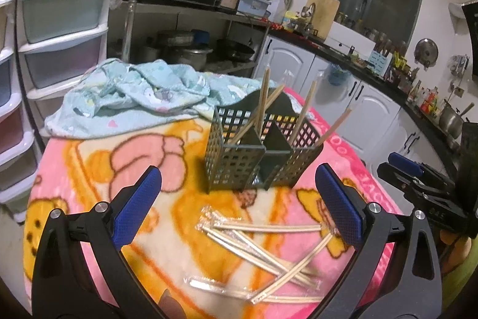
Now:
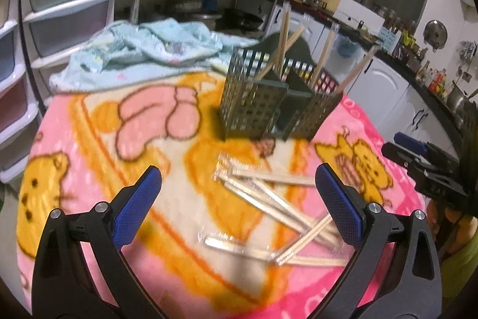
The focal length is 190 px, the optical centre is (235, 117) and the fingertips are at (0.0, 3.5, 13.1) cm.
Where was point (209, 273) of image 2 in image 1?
[193, 308]
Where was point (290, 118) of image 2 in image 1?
[270, 172]
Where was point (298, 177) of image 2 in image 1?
[277, 226]
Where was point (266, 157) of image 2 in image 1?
[247, 208]
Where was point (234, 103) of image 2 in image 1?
[215, 162]
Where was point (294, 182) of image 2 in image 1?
[273, 230]
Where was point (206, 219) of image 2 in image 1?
[190, 264]
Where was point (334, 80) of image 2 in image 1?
[315, 131]
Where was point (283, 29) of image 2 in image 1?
[263, 86]
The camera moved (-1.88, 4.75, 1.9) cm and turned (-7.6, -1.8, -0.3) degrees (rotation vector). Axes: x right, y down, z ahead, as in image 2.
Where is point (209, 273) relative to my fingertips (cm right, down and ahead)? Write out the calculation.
Same point in image 1: (193, 308)
Lens distortion: too large to triangulate
Depth ≈ 14.0 cm
Right of the camera ≈ -2.6 cm
Down from the camera ≈ 15.7 cm
Offset = (right, down, depth) − fingertips = (-2.6, 15.7, 14.0) − (0.0, 3.5, 13.1) = (-2.6, 12.2, 0.9) cm
Between the fingers? no
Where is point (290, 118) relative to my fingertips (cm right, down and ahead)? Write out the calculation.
Same point in image 1: (270, 172)
Lens distortion: too large to triangulate
Depth ≈ 28.7 cm
Right of the camera ≈ 8.6 cm
Down from the camera ≈ 0.2 cm
Offset = (right, down, depth) − fingertips = (8.6, 0.2, 28.7) − (0.0, 3.5, 13.1) = (8.6, -3.3, 15.6) cm
Between the fingers? no
